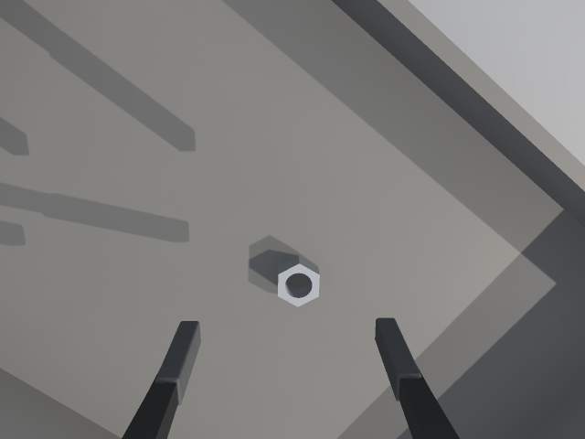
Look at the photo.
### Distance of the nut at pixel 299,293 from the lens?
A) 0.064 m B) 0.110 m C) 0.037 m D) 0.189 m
D

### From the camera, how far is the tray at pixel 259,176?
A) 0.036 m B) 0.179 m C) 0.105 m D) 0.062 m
B

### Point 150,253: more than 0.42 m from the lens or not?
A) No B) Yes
A

